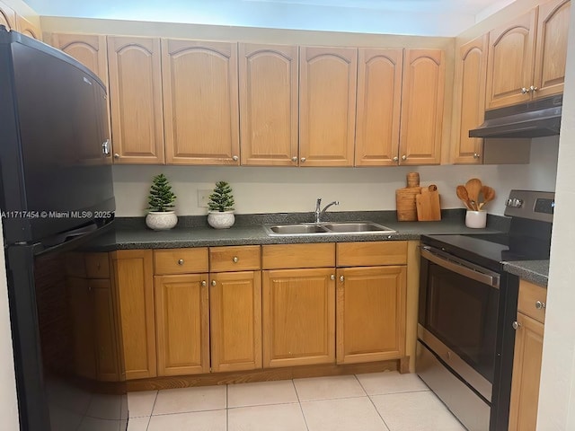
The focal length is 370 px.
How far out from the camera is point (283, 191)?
2676 mm

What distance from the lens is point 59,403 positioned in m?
1.07

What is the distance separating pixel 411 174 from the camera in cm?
273

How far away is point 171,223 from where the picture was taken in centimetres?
241

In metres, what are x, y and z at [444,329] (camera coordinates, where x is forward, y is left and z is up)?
(2.06, -0.86, -0.63)

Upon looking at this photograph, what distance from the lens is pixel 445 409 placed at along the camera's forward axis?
6.72ft

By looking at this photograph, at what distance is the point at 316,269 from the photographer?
222 centimetres

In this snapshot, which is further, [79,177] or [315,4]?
[315,4]

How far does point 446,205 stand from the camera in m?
2.83

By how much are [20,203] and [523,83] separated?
2220mm

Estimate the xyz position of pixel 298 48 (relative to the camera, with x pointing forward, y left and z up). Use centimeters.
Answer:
(230, -7, 103)

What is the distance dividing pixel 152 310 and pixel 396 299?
4.78 ft

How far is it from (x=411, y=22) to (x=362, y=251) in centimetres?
175

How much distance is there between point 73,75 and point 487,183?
262 centimetres

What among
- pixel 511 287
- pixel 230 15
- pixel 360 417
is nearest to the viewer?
pixel 511 287

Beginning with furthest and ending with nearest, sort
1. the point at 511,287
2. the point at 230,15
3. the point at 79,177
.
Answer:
1. the point at 230,15
2. the point at 511,287
3. the point at 79,177

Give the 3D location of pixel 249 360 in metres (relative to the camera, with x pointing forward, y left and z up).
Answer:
(2.23, 0.23, -0.86)

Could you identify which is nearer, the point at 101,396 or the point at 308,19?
the point at 101,396

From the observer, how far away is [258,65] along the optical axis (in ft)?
7.46

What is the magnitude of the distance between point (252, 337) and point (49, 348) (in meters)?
1.31

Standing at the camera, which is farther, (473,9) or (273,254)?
(473,9)

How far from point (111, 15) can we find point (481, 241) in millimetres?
2658

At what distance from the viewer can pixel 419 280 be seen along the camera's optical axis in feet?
7.63
